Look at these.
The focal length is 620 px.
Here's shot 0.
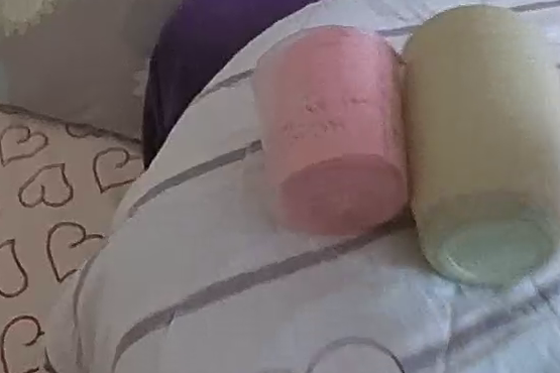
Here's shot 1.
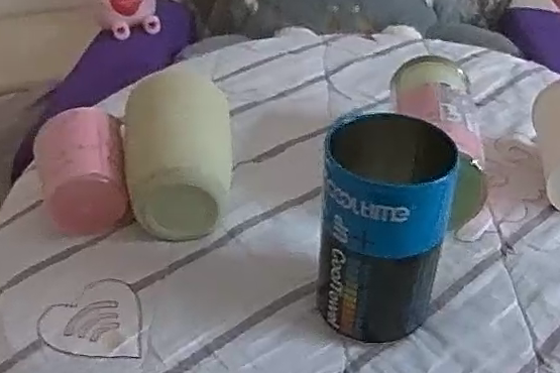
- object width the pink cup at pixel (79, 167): 57 millimetres.
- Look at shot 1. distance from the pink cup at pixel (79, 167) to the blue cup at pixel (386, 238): 210 millimetres.
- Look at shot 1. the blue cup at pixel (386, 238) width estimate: 63 millimetres.
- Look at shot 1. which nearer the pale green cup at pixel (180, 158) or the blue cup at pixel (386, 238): The blue cup.
